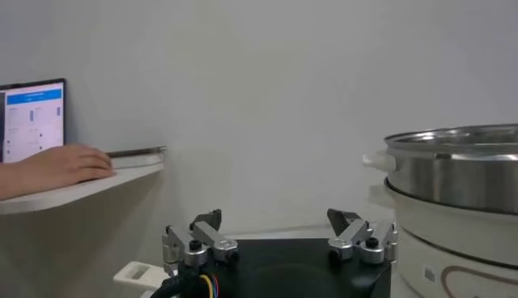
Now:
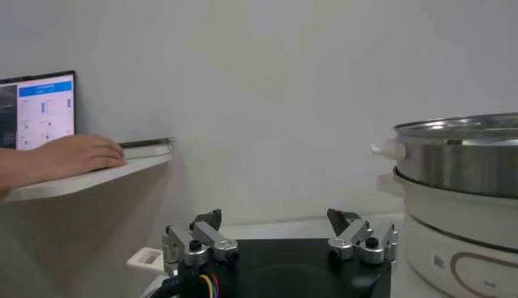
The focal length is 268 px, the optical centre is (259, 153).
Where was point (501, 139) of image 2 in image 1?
[489, 154]
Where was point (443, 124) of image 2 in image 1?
[432, 135]
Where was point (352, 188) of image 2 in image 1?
[344, 197]
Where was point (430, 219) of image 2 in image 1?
[421, 232]
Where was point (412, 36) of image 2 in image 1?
[402, 46]
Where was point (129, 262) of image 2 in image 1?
[115, 278]
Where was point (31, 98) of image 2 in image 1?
[19, 106]
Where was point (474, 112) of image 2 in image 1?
[465, 124]
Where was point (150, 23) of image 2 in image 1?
[142, 32]
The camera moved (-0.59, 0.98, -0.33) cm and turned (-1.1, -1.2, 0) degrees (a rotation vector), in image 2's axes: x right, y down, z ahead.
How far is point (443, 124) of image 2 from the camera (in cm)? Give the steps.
Same point in image 1: (432, 135)
Lens distortion: small
Without the rotation = (432, 135) rotated by (1.1, 1.2, 0) degrees = (440, 130)
Parallax in y = 130 - 124 = 6 px, too small to triangulate
Estimated depth: about 49.4 cm
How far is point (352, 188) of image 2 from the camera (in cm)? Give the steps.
Same point in image 1: (344, 197)
Lens distortion: small
Without the rotation = (344, 197) rotated by (1.1, 1.2, 0) degrees = (350, 192)
Parallax in y = 192 - 188 = 4 px, too small to triangulate
Estimated depth: about 68.5 cm
